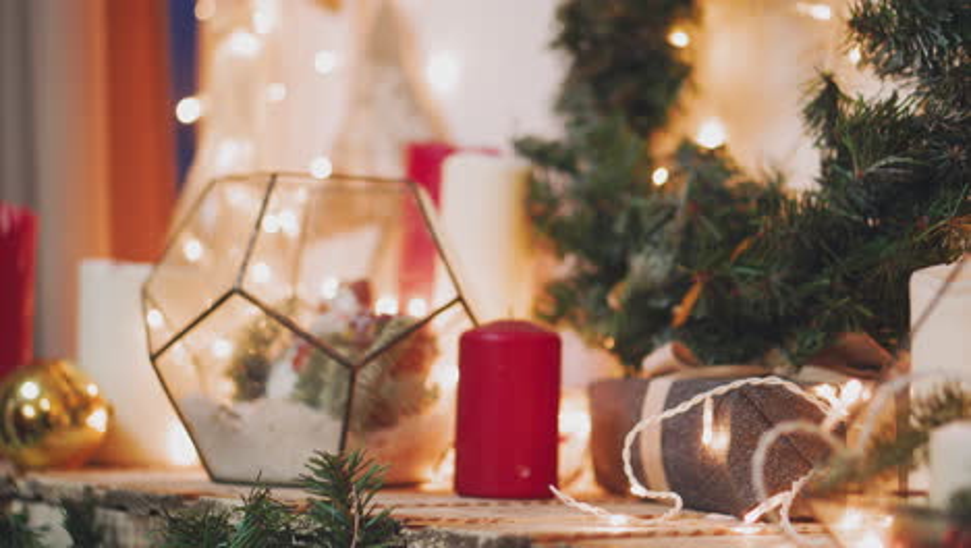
Tell which is farther away: the spot at (x=947, y=171) or the white pillar candle @ (x=127, y=368).
white pillar candle @ (x=127, y=368)

Would you say the spot at (x=731, y=329) or the spot at (x=567, y=189) is farther from the camera?
spot at (x=567, y=189)

distance from camera to the glass terrarium lantern? Use centimetres. Number only.
99.2

Camera distance of the red pillar candle @ (x=507, y=412)? Use centimetres. Number only.
96.7

Compute the norm of the vector from the white pillar candle @ (x=127, y=368) to the glass terrarium lantern @ (x=310, y=324). Use centimetres. Number only.
21.3

What is the distance between the camera and the spot at (x=793, y=316)? Use centimetres. Number only.
99.1

Compute the norm of the vector from the spot at (x=793, y=316) to the red pillar candle @ (x=507, y=412). Use centimetres. Number only.
17.9

